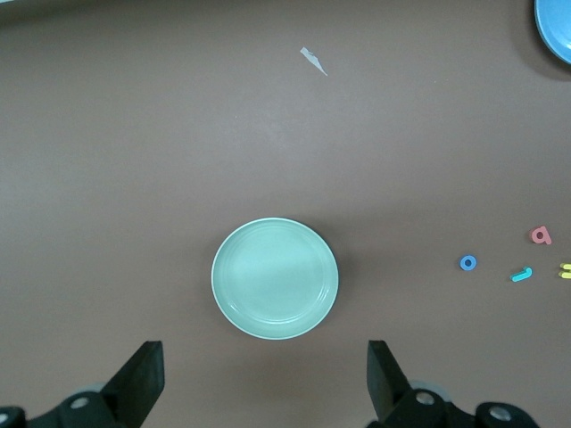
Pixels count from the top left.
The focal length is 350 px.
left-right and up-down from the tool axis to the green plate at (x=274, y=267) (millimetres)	left by 13 and down by 52
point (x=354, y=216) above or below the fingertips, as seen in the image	above
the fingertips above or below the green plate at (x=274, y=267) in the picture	below
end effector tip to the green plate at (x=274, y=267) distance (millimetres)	391
